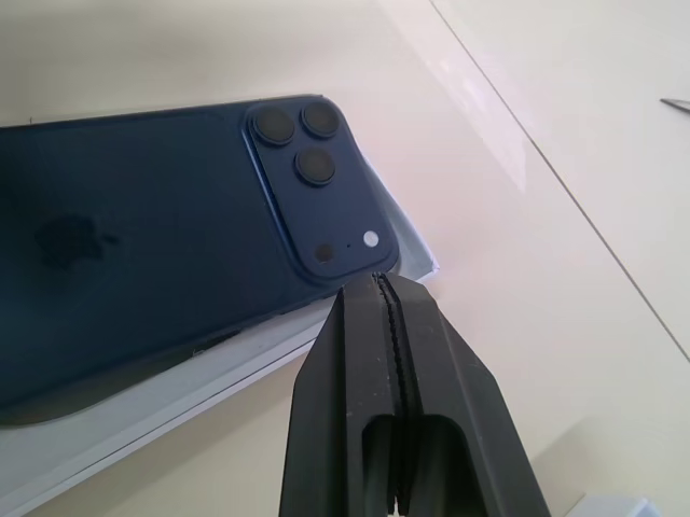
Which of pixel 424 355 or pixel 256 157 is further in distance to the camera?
pixel 256 157

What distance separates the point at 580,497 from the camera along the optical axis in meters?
0.169

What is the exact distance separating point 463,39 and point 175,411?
26.9 cm

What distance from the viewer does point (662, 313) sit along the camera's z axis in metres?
0.228

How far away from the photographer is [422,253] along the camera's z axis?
0.177 metres

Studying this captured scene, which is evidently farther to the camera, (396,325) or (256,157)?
(256,157)

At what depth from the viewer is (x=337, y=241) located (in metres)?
0.149

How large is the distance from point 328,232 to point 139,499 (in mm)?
98

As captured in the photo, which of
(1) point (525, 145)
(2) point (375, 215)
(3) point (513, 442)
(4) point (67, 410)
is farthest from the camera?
(1) point (525, 145)

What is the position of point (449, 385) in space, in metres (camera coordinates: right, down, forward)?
(0.016, 0.019, 0.062)

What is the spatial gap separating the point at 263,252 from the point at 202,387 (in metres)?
0.045

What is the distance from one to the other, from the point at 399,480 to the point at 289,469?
0.018m

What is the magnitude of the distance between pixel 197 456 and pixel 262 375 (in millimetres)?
30

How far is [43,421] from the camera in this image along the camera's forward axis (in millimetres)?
113

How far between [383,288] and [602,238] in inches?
8.08

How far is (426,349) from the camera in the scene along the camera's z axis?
0.067m

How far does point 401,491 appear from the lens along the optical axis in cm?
6.5

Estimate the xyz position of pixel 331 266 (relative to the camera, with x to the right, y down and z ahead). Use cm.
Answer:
(-0.3, 0.3, 14.4)

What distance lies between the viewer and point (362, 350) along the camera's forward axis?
6.6cm

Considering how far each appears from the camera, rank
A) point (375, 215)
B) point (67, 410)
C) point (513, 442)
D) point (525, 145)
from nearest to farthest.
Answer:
point (513, 442)
point (67, 410)
point (375, 215)
point (525, 145)

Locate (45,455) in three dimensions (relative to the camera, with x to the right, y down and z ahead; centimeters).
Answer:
(-7.8, 5.2, 11.1)

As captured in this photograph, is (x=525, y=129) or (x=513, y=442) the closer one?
(x=513, y=442)

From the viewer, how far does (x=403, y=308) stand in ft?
0.246
